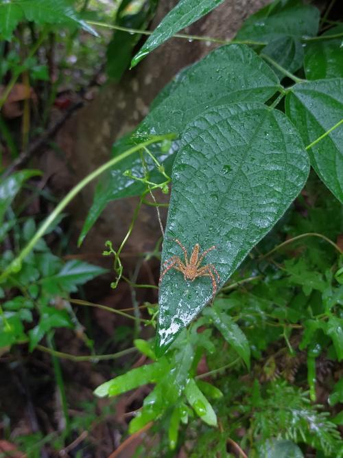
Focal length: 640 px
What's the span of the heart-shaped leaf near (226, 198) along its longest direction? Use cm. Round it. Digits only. 11
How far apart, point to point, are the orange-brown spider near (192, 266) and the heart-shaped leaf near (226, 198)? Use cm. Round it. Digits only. 3
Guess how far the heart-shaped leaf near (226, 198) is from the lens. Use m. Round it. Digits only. 0.26
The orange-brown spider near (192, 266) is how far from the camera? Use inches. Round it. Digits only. 10
